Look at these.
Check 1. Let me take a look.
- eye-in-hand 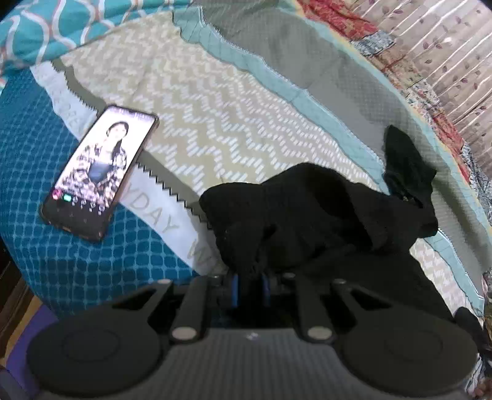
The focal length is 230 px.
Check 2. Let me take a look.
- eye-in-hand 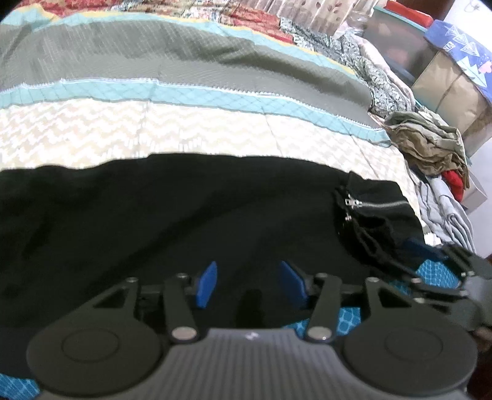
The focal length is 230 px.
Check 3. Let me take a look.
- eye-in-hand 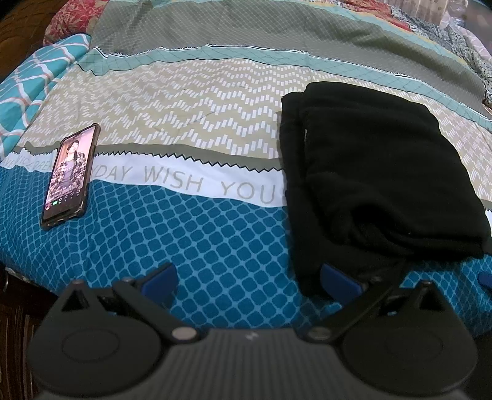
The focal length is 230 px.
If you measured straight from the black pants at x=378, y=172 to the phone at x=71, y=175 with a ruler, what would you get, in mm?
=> 346 millimetres
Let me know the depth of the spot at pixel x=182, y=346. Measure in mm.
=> 53 millimetres
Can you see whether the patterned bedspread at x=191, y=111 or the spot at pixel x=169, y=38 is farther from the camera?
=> the spot at pixel x=169, y=38
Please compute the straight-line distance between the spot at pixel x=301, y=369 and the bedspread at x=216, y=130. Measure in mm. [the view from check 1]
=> 280 millimetres
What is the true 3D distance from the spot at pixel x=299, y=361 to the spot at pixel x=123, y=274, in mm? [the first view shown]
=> 162 millimetres
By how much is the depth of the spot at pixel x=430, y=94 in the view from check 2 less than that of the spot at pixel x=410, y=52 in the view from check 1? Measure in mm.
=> 103 millimetres
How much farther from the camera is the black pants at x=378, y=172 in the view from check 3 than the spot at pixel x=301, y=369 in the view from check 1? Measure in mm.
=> 116 millimetres
